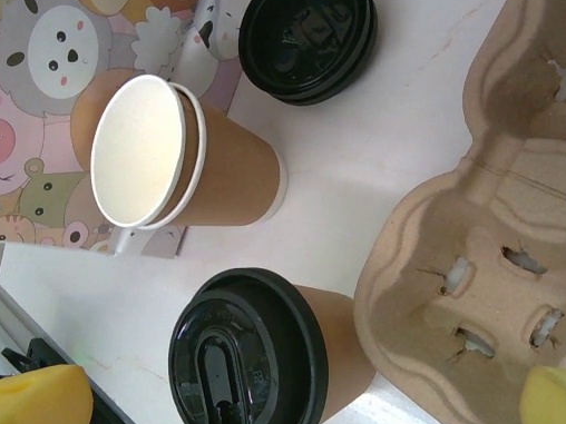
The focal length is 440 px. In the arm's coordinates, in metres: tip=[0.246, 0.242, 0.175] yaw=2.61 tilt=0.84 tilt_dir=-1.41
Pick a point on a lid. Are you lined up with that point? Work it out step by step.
Lid: at (249, 368)
Spot straight below the gripper: (483, 337)
Offset right in the image ≈ -0.071 m
Offset up in the image ≈ -0.010 m
Image right, in the arm's axes = (cos(yaw), sin(yaw)) = (cos(2.61), sin(2.61)) = (-0.862, 0.507)
Image up, in the arm's axes = (-sin(yaw), cos(yaw)) = (-0.507, -0.862)
Move = offset right × image right + offset up × image up = -0.071 × (-0.862, 0.507) + (-0.010) × (-0.507, -0.862) = (0.066, -0.027) m
Goal = tip + move = (0.246, 0.242) + (0.066, -0.027) = (0.312, 0.215) m
Distance to move = √(0.066² + (-0.027)²) = 0.071 m
Lined up (within 0.02 m)? 0.071 ≥ 0.02, so no
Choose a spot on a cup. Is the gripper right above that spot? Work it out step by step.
Cup: at (172, 163)
Spot straight below the gripper: (483, 337)
Offset right in the image ≈ -0.127 m
Offset up in the image ≈ 0.088 m
Image right, in the arm's axes = (cos(yaw), sin(yaw)) = (cos(2.61), sin(2.61)) = (-0.862, 0.507)
Image up, in the arm's axes = (-sin(yaw), cos(yaw)) = (-0.507, -0.862)
Move = offset right × image right + offset up × image up = -0.127 × (-0.862, 0.507) + 0.088 × (-0.507, -0.862) = (0.065, -0.140) m
Goal = tip + move = (0.246, 0.242) + (0.065, -0.140) = (0.311, 0.102) m
Distance to move = √(0.065² + (-0.140)²) = 0.154 m
Lined up (within 0.02 m)? 0.154 ≥ 0.02, so no
